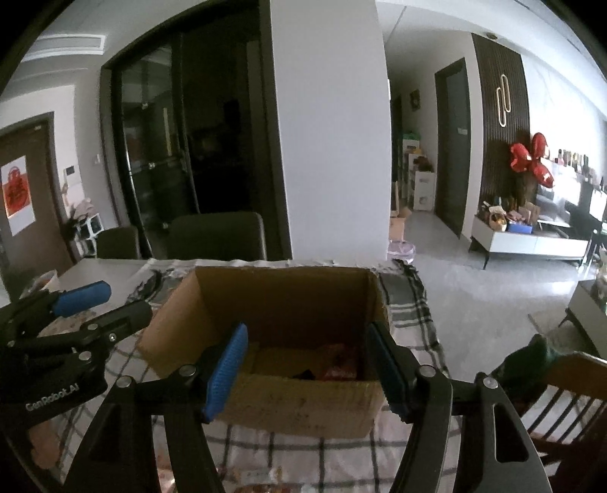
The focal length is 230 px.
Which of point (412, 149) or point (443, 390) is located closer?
point (443, 390)

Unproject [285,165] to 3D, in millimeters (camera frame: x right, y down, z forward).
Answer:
(-122, -528, 1220)

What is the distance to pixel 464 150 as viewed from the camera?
6.574 feet

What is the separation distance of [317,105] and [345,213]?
634 millimetres

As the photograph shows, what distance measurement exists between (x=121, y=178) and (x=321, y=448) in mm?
2241

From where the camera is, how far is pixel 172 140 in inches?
51.55

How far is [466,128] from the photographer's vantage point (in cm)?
185.2

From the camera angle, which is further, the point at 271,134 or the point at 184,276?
the point at 271,134

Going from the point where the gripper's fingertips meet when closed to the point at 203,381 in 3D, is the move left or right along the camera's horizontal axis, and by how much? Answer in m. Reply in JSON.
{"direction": "left", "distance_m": 0.037}

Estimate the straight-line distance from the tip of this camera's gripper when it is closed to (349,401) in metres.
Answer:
0.077

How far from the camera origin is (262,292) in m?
0.293

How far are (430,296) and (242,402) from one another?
1647 mm

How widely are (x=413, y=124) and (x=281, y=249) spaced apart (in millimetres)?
3535

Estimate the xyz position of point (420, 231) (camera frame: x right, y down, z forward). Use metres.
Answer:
(1.334, -0.349, 2.509)

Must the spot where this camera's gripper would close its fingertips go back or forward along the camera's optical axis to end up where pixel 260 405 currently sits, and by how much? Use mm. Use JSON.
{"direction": "forward", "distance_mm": 46}

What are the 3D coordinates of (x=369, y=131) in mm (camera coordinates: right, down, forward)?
(330, -685, 1070)

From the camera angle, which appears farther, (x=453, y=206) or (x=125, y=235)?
(x=453, y=206)

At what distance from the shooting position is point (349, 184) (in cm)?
122.9

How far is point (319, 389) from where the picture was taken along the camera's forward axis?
0.145 meters

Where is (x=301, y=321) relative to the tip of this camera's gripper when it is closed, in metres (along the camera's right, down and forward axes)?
(-0.008, 0.044, 0.179)

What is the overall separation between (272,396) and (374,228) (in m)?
1.291

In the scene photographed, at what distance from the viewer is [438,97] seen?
2.204 meters

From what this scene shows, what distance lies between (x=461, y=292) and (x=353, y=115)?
144.6 cm

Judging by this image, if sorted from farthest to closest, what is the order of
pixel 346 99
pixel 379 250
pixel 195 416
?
pixel 379 250
pixel 346 99
pixel 195 416

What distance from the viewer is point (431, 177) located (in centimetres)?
286.4

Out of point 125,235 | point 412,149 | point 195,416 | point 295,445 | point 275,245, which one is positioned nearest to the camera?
point 195,416

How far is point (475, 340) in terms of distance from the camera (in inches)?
43.64
